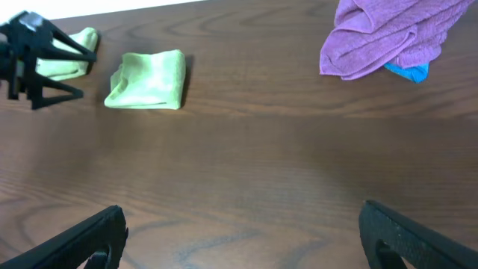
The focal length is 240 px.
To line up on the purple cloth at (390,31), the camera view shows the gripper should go up.
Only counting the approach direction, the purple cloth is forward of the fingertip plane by 309mm.
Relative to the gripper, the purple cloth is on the right.
